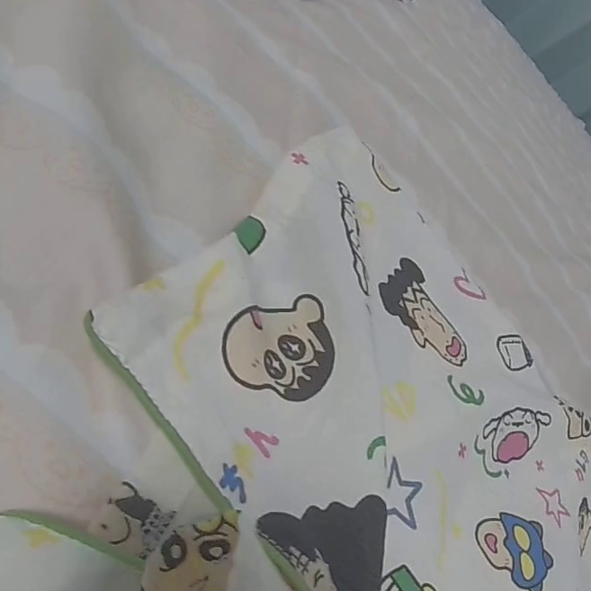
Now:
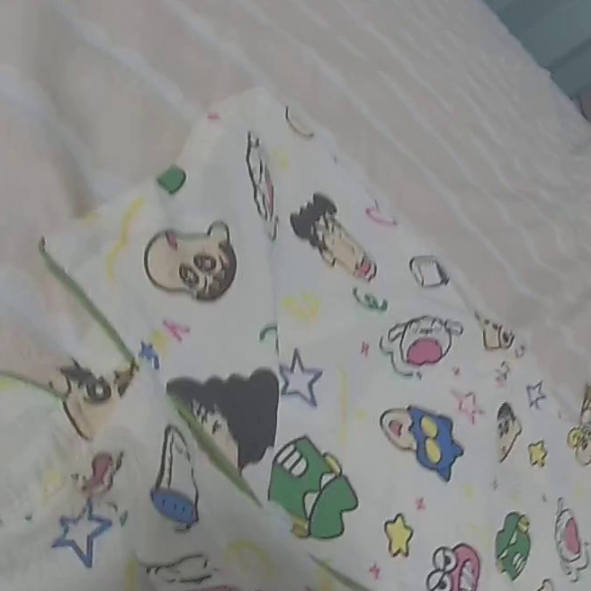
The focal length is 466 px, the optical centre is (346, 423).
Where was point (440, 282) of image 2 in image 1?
[525, 364]
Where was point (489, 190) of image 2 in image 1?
[552, 252]
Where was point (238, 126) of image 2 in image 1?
[327, 174]
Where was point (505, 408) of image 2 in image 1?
[583, 504]
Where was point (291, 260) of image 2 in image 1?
[384, 343]
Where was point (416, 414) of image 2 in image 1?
[508, 523]
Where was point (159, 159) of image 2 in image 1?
[233, 207]
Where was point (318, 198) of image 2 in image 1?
[406, 264]
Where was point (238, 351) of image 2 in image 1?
[340, 471]
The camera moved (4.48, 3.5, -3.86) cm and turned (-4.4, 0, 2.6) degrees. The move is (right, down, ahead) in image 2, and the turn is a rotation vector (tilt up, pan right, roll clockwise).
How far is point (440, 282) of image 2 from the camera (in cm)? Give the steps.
Match in image 1: (525, 364)
Lens distortion: too large to triangulate
Estimated depth ≈ 31.6 cm
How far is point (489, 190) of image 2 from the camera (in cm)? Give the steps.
Match in image 1: (552, 252)
Lens distortion: too large to triangulate
Estimated depth ≈ 44.7 cm
